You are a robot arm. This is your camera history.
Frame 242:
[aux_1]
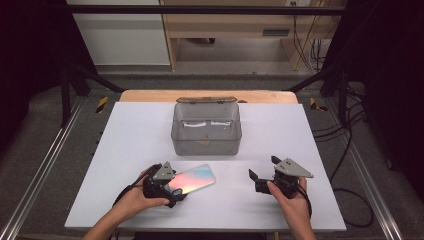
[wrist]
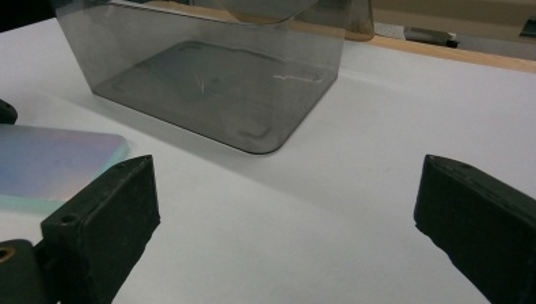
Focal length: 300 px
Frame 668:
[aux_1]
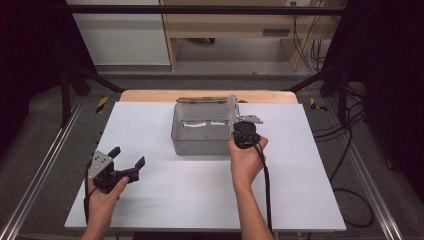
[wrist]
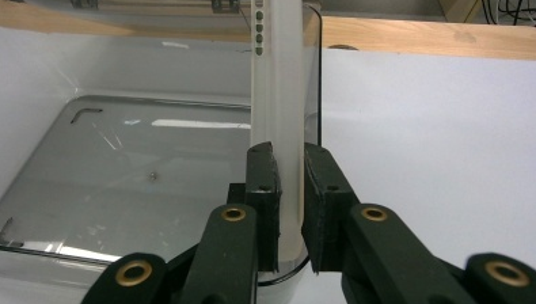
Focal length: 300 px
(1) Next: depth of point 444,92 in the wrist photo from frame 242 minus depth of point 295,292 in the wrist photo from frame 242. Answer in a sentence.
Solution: With point 295,292 in the wrist photo from frame 242 set to zero depth, point 444,92 in the wrist photo from frame 242 sits at 14.4cm.
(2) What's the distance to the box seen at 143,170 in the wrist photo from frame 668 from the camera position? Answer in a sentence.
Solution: Judging by eye, the box seen at 143,170 in the wrist photo from frame 668 is 23.1cm from the camera.
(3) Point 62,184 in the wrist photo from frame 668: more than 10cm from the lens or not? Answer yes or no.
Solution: Yes
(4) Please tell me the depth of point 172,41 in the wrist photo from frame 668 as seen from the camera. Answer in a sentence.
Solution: The camera is separated from point 172,41 in the wrist photo from frame 668 by 32.5cm.
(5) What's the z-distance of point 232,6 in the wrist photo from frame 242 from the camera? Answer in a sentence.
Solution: Relative to the camera, point 232,6 in the wrist photo from frame 242 sits at a depth of 35.2cm.
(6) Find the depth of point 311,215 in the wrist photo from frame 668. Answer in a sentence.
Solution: The camera's distance to point 311,215 in the wrist photo from frame 668 comes out to 8.3cm.
